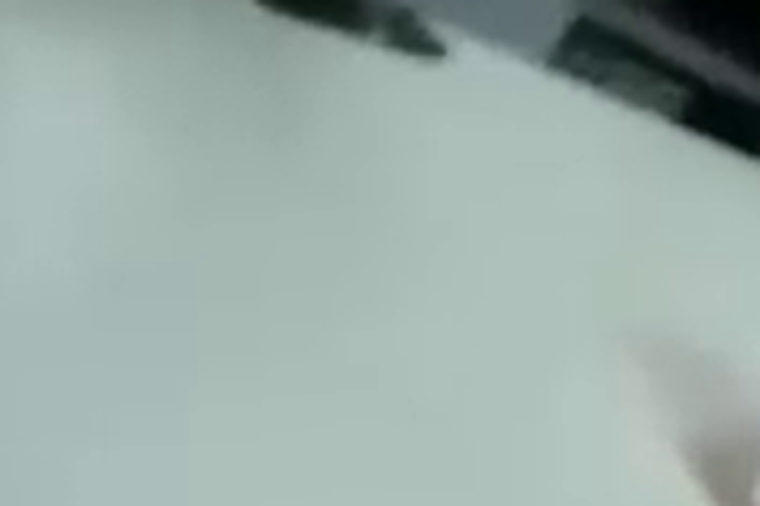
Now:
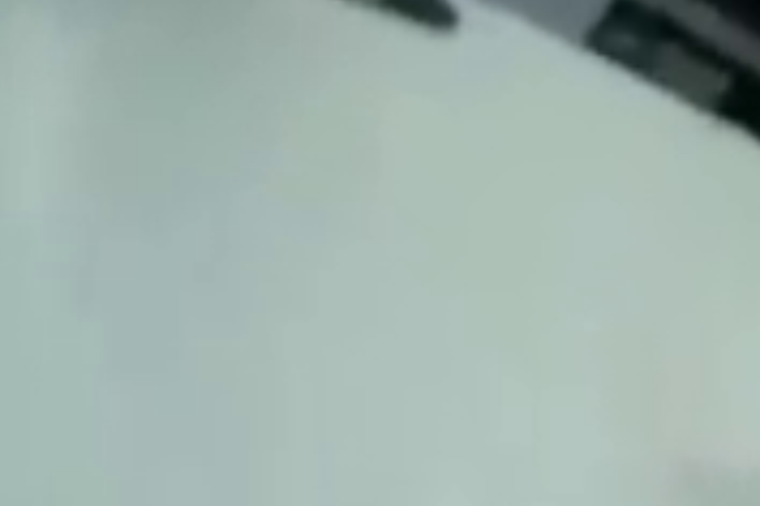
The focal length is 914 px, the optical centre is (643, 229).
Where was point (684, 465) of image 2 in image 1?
[637, 338]
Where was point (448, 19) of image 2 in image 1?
[437, 52]
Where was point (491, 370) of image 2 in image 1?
[503, 275]
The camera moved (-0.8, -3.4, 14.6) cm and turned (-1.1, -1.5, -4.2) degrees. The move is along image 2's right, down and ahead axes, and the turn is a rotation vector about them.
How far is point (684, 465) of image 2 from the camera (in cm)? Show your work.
In image 1: (637, 338)
Lens distortion: small
With the camera's turn undone = (637, 338) rotated by (1.1, 1.5, 4.2) degrees = (654, 320)
Shift in y = 320 - 465 = -145 px
Pixels from centre = 320 - 229 = 91 px
Depth = (focal length * move down - pixels from centre * move ahead) / shift = (914 * (-3.4) - 91 * 14.6) / (-145) = (-3107.6 - 1328.6) / (-145) = -4436.2 / (-145) = 30.6 cm
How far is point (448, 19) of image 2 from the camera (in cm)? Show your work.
In image 1: (437, 52)
Lens distortion: too large to triangulate
Estimated depth ~ 55.0 cm
